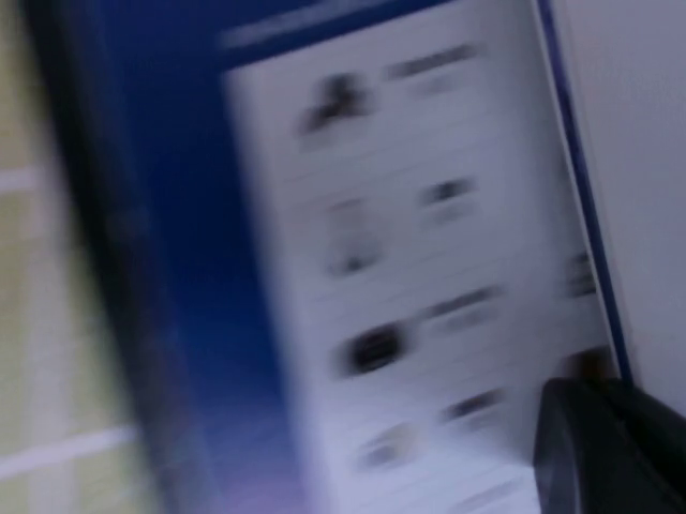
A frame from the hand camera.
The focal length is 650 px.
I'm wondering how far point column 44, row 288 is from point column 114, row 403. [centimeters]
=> 2.4 centimeters
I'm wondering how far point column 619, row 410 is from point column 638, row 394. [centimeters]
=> 0.8 centimeters
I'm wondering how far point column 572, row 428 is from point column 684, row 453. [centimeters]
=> 1.4 centimeters
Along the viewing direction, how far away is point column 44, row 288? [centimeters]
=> 11.0 centimeters
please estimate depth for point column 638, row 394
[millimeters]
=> 103 millimeters
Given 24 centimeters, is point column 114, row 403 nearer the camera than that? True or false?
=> true
